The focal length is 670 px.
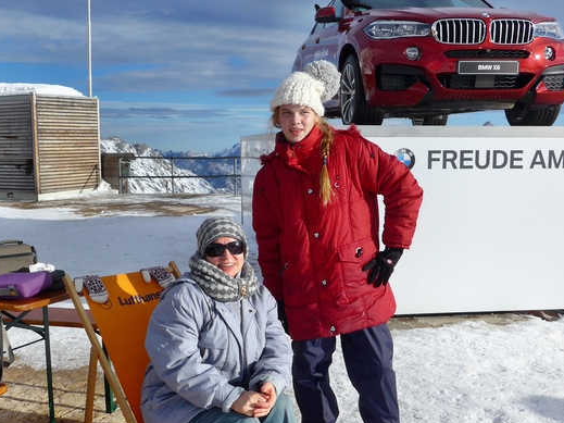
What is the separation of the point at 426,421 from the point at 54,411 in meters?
2.15

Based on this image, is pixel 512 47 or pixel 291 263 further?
pixel 512 47

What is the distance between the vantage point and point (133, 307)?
3.18 meters

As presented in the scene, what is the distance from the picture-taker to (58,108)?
682 inches

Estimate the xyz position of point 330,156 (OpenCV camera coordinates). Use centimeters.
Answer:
(22, -24, 301)

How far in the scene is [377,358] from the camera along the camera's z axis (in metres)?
3.05

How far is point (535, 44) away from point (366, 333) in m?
4.05

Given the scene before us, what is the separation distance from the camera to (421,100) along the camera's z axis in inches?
238

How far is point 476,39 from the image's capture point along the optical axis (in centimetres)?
592

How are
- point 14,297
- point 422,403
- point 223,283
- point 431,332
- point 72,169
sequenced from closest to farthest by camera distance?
point 223,283 < point 14,297 < point 422,403 < point 431,332 < point 72,169

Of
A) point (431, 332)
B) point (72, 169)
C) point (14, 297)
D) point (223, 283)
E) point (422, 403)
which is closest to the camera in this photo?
point (223, 283)

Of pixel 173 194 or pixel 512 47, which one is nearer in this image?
pixel 512 47

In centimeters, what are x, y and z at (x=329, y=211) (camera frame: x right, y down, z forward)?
(21, 0, 298)

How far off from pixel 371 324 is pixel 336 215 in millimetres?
516

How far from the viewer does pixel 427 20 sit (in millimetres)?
5923

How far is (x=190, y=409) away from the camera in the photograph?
8.55ft

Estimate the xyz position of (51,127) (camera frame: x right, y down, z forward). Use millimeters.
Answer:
(-5925, -2149, 17112)

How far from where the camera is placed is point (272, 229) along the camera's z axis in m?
3.16

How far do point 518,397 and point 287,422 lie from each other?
203 cm

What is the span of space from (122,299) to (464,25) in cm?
410

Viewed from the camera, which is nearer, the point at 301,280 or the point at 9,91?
the point at 301,280

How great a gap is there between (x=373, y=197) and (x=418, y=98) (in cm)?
303

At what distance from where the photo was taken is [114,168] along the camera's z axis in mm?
19526
